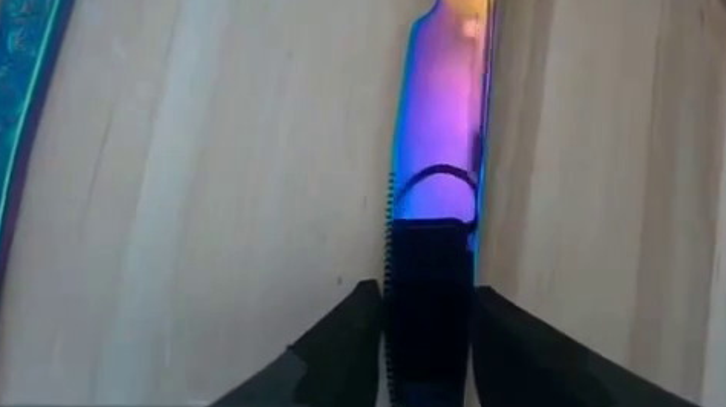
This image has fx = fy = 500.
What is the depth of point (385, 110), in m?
0.12
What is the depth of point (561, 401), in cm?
6.5
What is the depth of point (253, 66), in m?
0.12
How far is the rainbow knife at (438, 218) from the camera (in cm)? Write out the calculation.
True size ~ 1.8 cm
Opposite edges: (389, 215), (479, 222)
Apparent size = sqrt((479 - 389)**2 + (222 - 215)**2) = 90 px
Distance from the camera = focal length * true size / apparent size = 500 * 1.8 / 90 = 10.0 cm
